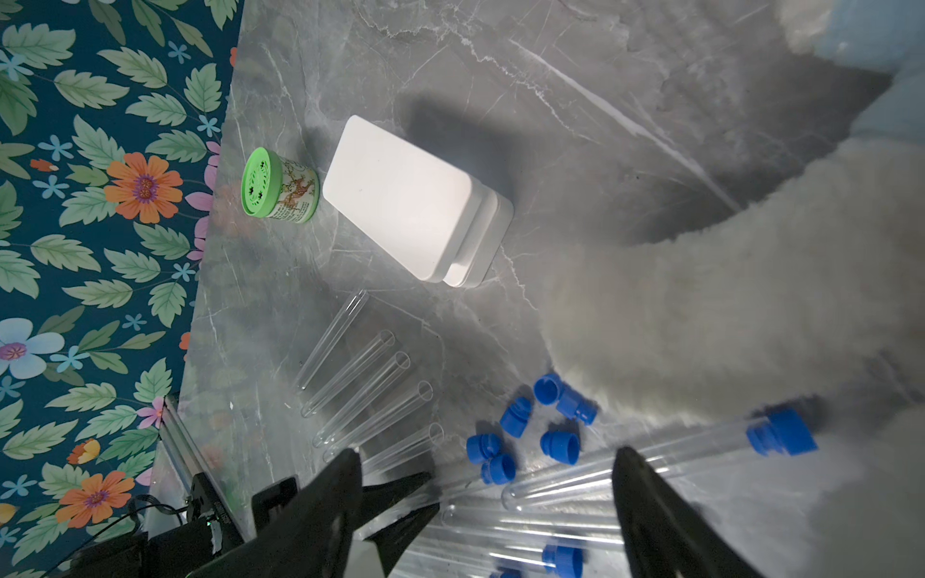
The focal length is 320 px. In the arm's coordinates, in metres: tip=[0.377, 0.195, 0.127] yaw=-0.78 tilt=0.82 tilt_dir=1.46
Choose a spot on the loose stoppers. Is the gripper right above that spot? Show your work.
Loose stoppers: pixel (560, 446)
Going straight down, the gripper lands at: (583, 405)
Error right in the image ≈ -0.013 m
Error up in the image ≈ -0.023 m
Image right, in the arm's axes = (cos(yaw), sin(yaw)) = (cos(-0.78), sin(-0.78)) = (0.711, -0.703)
Image up, in the arm's axes = (-sin(yaw), cos(yaw)) = (0.703, 0.711)
Move = error right · image right + error up · image up = -0.013 · (0.711, -0.703) + (-0.023) · (0.703, 0.711) = (-0.025, -0.007) m
Target = tip + move = (0.377, 0.195) + (-0.025, -0.007) = (0.352, 0.188) m
Length of the move = √((-0.025)² + (-0.007)²) = 0.026 m
Lined up (within 0.02 m)? 0.026 ≥ 0.02, so no
